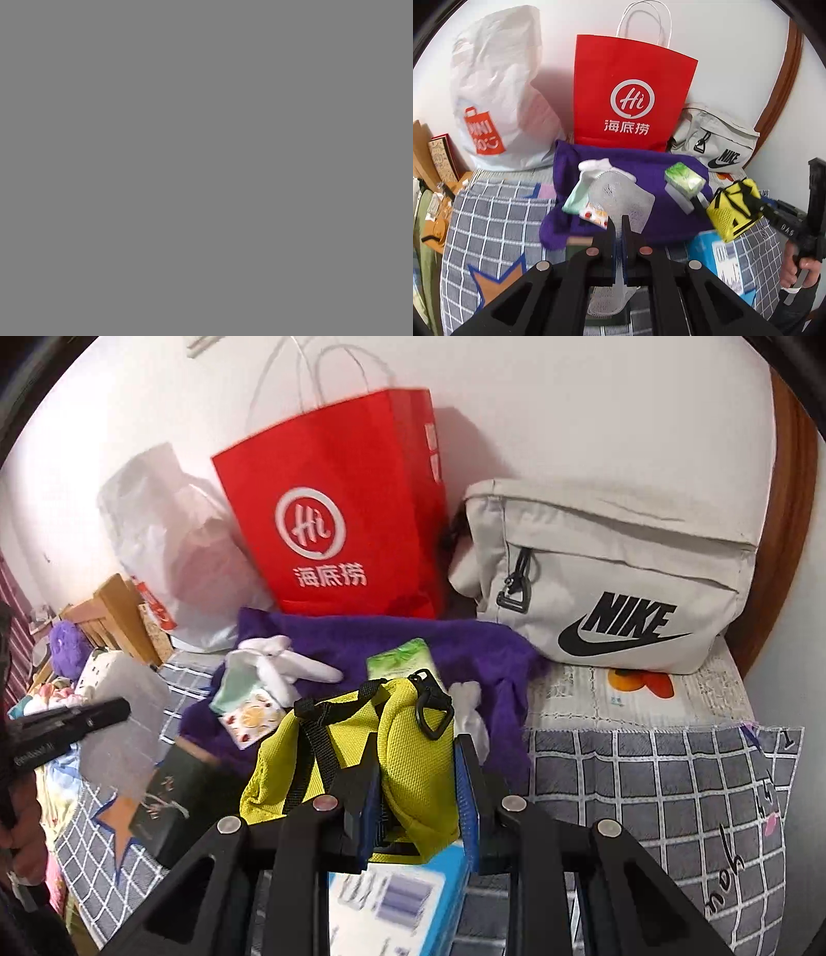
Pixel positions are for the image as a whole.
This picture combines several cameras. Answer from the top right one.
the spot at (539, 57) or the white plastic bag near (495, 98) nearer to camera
the white plastic bag near (495, 98)

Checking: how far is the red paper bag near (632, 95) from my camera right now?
269 millimeters

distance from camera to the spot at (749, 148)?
385 millimeters

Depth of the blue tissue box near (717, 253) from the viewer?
205 millimeters

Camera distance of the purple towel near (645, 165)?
380 millimeters

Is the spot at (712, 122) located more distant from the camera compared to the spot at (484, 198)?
yes

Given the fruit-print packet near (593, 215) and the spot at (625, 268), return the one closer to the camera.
the spot at (625, 268)

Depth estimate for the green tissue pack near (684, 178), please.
294 millimeters

